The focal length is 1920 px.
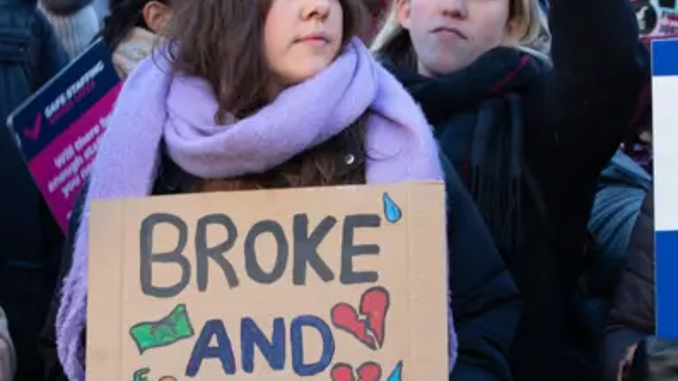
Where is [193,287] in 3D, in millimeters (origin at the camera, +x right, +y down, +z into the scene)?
(-268, 180, 3538)

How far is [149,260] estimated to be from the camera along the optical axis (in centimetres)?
357

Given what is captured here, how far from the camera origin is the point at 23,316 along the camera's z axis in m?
5.07

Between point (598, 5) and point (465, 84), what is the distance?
0.43m

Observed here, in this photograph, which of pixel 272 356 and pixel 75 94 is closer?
pixel 272 356

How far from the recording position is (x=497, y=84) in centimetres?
440

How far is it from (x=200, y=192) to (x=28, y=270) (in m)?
1.48

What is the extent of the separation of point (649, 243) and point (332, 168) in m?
0.67

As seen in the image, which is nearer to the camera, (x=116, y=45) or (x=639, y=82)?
(x=639, y=82)

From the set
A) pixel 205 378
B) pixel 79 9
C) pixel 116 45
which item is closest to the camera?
pixel 205 378

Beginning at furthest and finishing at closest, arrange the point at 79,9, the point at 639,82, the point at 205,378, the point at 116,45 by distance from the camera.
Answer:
1. the point at 79,9
2. the point at 116,45
3. the point at 639,82
4. the point at 205,378

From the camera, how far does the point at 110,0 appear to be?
5286 mm

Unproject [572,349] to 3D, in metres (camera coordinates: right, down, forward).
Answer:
(0.54, 0.37, 4.48)

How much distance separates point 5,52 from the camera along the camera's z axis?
17.4ft

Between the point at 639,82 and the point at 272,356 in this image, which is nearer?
the point at 272,356

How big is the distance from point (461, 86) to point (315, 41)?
2.22 feet

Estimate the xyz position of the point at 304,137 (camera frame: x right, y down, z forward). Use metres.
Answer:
(-0.06, -0.10, 3.65)

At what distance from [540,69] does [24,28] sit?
5.35 feet

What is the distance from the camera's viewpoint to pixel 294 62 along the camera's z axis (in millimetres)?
3799

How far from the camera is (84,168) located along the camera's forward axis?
4939 millimetres

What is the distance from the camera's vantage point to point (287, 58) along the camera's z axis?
3.81 m

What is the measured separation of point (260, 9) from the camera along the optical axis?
12.6 ft

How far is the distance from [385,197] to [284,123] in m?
0.25
